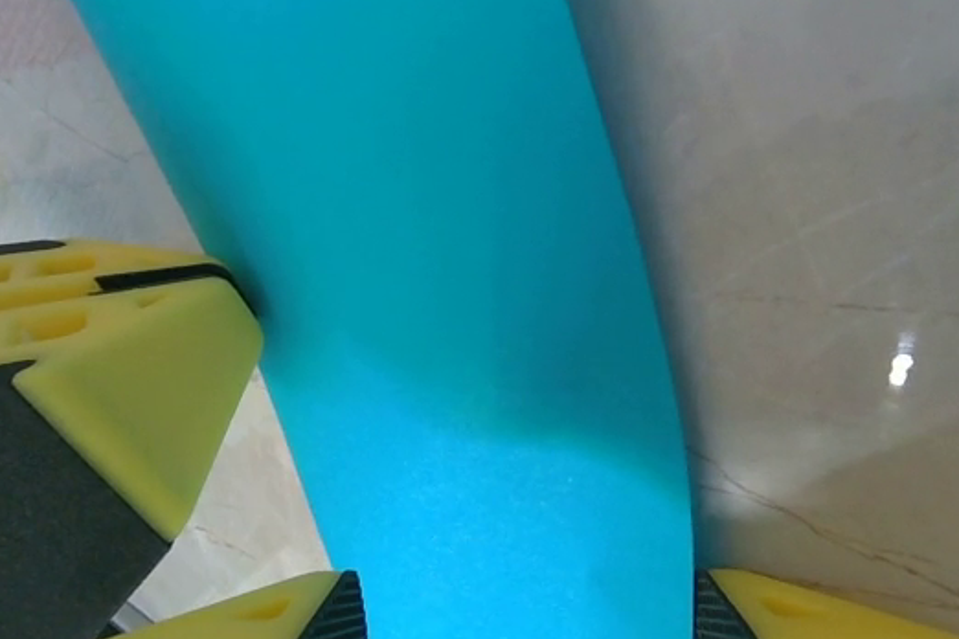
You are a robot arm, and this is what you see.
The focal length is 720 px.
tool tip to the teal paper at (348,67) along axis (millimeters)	30
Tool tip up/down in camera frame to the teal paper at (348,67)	up
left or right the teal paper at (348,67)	left
